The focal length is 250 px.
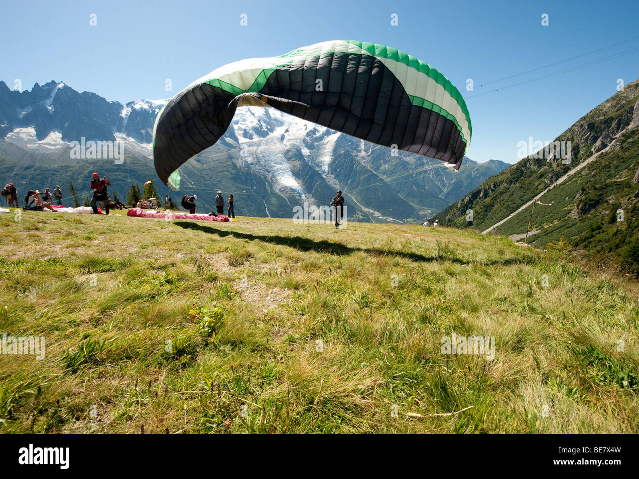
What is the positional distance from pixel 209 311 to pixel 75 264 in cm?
394

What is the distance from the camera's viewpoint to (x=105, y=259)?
5.37 metres

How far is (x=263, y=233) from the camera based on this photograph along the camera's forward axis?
12.8 metres

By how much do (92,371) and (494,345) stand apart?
4.34 meters

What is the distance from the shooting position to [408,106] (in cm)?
1031

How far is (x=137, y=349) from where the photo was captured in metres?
2.62

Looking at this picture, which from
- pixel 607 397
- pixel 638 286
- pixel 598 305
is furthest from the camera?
pixel 638 286

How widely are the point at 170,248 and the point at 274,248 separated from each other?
3.14m

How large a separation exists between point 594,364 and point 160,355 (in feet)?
15.3

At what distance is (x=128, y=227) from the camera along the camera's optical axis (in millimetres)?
10554

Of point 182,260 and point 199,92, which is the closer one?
point 182,260

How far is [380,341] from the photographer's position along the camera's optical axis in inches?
124

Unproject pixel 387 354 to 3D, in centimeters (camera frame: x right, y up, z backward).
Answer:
(79, -135, -288)

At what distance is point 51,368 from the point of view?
7.16 ft

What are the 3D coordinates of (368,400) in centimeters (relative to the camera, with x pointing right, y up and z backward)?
(44, -145, -222)

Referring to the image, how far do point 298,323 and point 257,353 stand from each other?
0.85 metres

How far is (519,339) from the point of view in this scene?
3.18 metres

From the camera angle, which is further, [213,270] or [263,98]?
[263,98]

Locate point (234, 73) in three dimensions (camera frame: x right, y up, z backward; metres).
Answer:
(-3.65, 7.11, -10.57)

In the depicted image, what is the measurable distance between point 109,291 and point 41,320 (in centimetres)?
96

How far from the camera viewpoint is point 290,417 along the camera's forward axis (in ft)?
6.36
